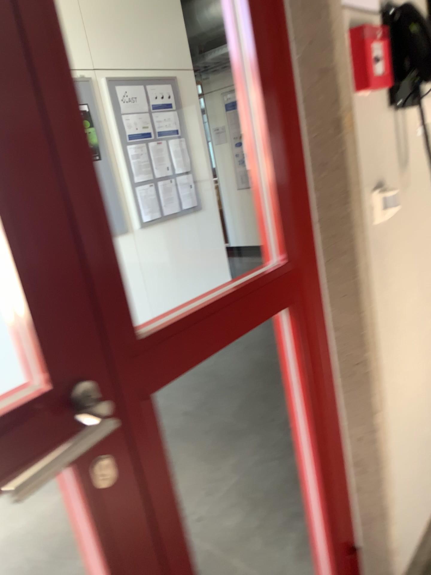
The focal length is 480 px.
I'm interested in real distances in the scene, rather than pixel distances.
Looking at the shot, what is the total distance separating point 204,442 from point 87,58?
2909 mm

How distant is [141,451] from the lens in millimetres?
709

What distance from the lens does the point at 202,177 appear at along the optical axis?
4684mm

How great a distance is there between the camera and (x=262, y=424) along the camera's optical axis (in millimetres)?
2424

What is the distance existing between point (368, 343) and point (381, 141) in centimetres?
52

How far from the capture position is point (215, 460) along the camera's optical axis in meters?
2.19

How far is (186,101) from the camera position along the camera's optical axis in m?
4.44

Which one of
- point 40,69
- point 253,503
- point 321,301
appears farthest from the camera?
point 253,503

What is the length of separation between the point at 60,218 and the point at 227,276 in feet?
14.5

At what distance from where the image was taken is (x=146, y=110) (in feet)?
13.3

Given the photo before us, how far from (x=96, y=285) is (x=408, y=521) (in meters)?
1.35

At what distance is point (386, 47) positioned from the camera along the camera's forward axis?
1.12 m

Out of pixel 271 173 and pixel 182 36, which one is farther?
pixel 182 36

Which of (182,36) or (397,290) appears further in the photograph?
(182,36)

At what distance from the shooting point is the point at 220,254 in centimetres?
499

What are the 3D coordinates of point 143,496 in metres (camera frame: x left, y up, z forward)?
(0.11, -0.32, 0.71)

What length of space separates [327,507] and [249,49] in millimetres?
1053

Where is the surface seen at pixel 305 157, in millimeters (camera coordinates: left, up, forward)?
(-194, 280, 1037)

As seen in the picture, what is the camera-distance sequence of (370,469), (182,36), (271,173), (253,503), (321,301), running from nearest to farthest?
(271,173), (321,301), (370,469), (253,503), (182,36)

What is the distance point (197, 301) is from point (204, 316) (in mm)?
30

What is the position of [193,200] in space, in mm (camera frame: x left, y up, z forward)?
(225, 828, 4590)

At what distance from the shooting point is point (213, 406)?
2670 mm

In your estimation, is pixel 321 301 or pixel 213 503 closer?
pixel 321 301
